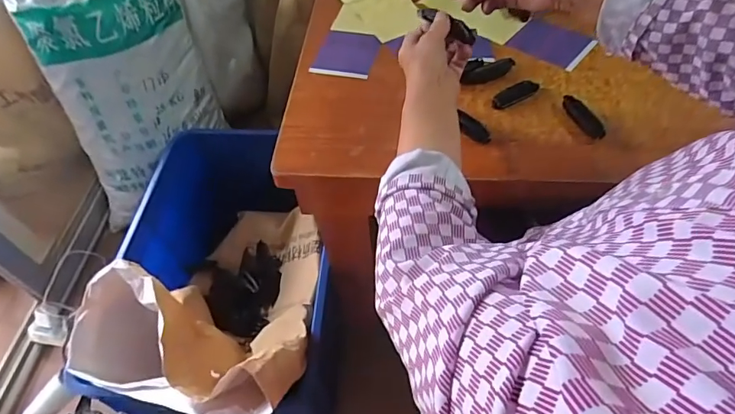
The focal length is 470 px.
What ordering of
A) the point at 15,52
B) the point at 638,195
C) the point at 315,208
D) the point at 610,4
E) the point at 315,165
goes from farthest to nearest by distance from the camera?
the point at 15,52, the point at 315,208, the point at 315,165, the point at 610,4, the point at 638,195

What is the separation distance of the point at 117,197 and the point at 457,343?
3.798 feet

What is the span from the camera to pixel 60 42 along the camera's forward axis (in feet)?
3.210

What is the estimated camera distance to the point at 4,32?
107.4 centimetres

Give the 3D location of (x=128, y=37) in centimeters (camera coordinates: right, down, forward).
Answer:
(-51.4, -36.6, 102.3)

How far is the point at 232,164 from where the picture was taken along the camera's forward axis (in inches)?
43.45

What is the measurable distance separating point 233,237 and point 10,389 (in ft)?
1.919

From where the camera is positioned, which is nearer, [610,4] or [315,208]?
[610,4]

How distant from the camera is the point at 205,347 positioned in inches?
30.28

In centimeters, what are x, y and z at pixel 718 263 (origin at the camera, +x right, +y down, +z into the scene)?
(13.9, 2.3, 18.8)

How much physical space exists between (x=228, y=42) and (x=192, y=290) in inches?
29.95

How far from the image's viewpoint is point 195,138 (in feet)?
3.402

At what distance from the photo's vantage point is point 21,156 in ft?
4.250

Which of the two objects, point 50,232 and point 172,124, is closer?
point 172,124

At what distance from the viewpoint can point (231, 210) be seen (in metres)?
1.153

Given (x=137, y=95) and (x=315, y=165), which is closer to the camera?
(x=315, y=165)

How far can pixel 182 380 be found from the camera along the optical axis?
2.129ft

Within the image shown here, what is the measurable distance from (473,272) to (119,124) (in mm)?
1047

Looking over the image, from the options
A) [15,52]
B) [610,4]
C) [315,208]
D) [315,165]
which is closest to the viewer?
[610,4]

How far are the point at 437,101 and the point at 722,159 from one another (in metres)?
0.276

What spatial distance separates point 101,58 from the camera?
1009 millimetres

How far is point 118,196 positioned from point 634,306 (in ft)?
4.064

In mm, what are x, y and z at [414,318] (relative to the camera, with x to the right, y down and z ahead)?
(30, 70, 300)
